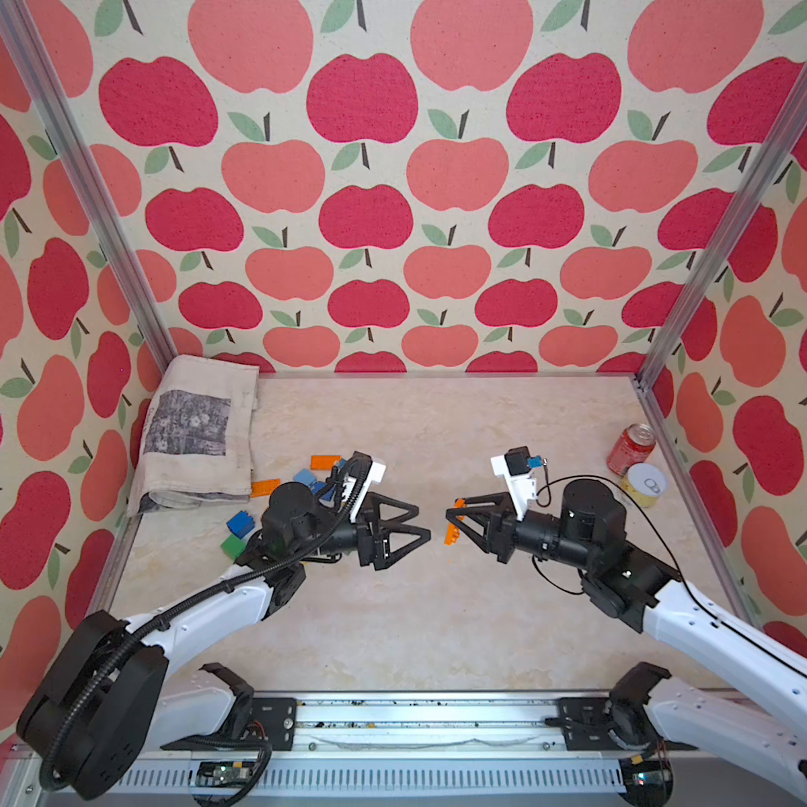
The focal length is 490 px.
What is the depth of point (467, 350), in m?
1.22
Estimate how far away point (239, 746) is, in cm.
73.2
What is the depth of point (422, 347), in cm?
122.0
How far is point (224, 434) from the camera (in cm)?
110.3
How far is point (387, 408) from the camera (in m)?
1.18
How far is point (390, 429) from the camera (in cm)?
113.7
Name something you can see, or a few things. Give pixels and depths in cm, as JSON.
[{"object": "red soda can", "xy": [635, 445], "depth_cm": 97.1}, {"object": "dark blue lego brick", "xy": [239, 525], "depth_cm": 95.2}, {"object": "folded beige towel", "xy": [195, 448], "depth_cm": 102.1}]
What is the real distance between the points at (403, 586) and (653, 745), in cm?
43.8
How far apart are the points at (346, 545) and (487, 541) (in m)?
0.19
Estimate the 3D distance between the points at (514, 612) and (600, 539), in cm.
35.2
